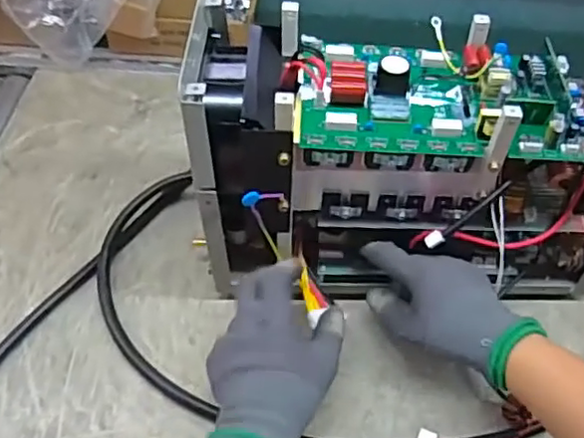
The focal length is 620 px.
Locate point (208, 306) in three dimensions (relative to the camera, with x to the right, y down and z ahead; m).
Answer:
(-0.071, 0.078, 0.592)

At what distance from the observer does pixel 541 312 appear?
58.8 cm

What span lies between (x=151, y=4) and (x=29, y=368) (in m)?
0.43

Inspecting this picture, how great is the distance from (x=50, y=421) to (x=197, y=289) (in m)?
0.15

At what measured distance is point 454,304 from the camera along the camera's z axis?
18.20 inches

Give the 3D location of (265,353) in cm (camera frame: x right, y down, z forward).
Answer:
(-1.6, 9.8, 47.3)

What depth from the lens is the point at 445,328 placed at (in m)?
0.47

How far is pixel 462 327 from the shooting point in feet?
1.51

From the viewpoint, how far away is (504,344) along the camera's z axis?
0.44m

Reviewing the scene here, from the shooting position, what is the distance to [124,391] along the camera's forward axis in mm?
544

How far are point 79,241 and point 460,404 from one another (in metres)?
0.39

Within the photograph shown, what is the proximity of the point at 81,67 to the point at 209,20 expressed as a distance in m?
0.34

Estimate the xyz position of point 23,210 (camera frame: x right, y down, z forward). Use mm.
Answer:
(-262, -11, 669)

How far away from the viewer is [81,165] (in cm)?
70.4

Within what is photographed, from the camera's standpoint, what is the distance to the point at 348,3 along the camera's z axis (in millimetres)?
892

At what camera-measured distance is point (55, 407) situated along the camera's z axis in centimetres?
53.8

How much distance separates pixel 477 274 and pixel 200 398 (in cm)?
25.1

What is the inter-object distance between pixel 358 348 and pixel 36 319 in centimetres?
28.2
